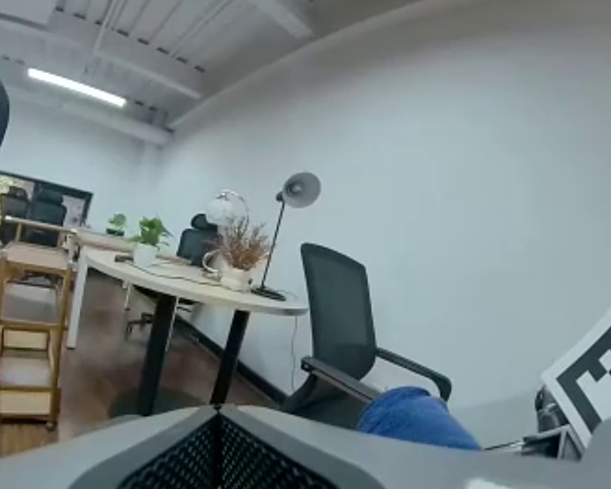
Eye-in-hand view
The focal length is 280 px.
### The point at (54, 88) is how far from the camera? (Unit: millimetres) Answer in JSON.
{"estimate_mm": 2672}

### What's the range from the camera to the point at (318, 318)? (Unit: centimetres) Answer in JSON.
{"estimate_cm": 83.3}

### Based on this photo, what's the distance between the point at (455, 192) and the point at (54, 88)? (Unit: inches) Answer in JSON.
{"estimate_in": 186.3}

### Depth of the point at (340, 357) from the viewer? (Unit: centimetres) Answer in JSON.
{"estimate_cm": 87.6}

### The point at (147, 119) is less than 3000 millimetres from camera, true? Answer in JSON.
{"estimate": false}

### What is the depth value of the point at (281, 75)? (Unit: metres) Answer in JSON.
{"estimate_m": 2.342}

